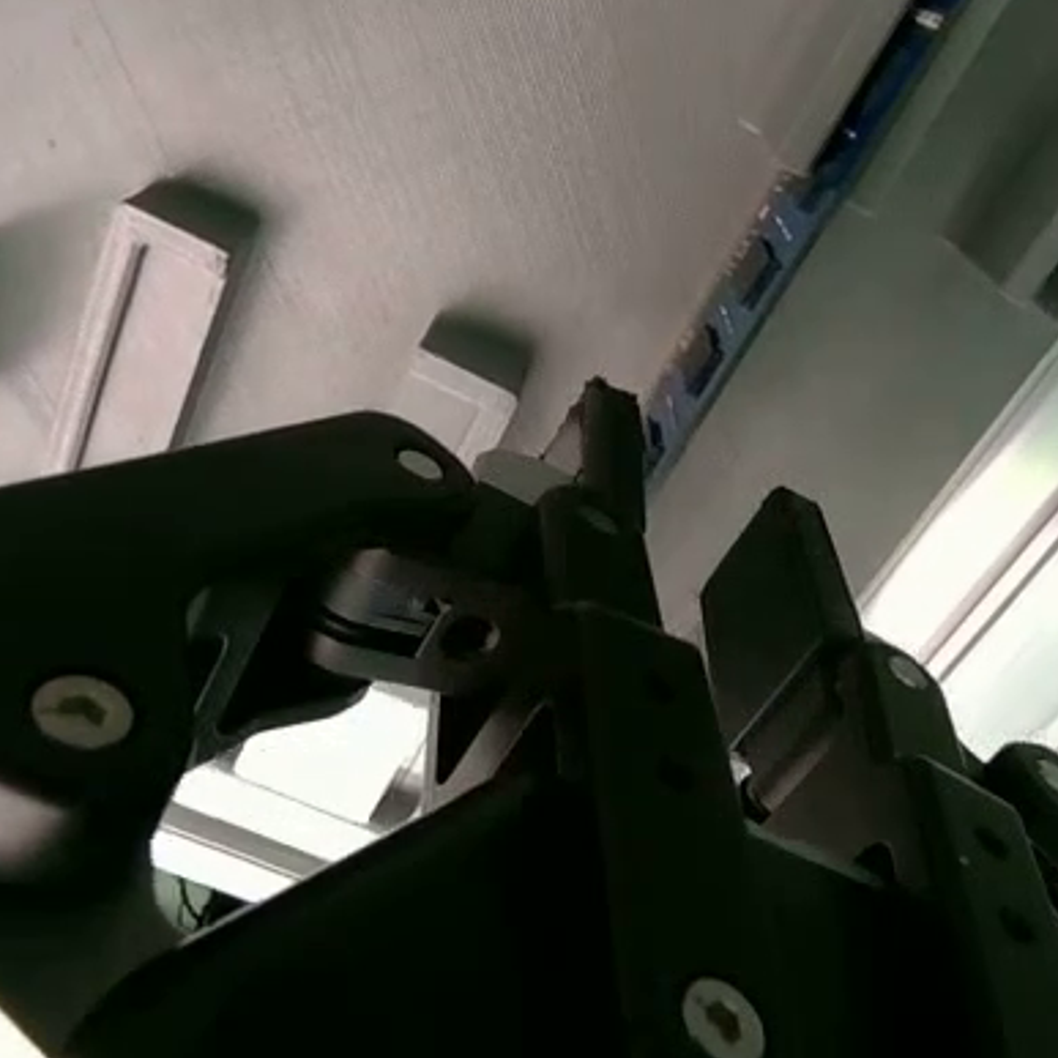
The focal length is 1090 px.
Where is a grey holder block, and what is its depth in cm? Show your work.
Position in the image: (176, 247)
Edge pixels: (83, 314), (206, 359)
Span in pixels = √((206 - 83)² + (359 - 314)²) = 131 px
True span ≈ 1.9 cm
Distance from the camera = focal length × true span / span in pixels = 1090 × 1.9 / 131 = 15.8 cm
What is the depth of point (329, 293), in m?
0.172
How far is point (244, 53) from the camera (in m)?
0.154
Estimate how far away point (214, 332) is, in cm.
17.0
